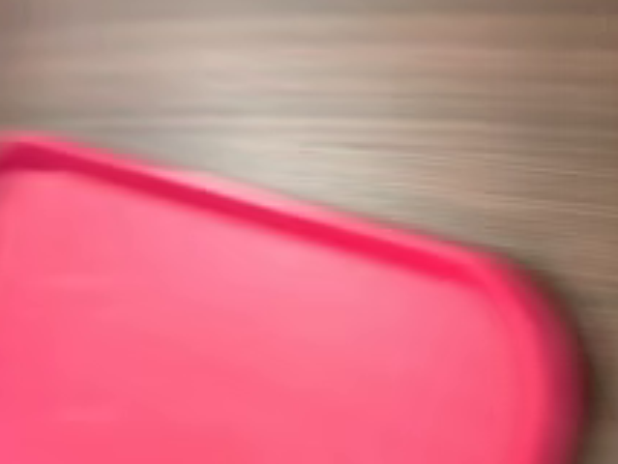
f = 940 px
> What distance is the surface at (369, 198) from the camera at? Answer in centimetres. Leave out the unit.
35.5
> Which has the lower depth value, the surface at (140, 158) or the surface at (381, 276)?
surface at (381, 276)
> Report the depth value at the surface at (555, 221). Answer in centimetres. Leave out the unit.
31.6
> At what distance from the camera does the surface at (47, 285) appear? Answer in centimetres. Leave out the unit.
42.9
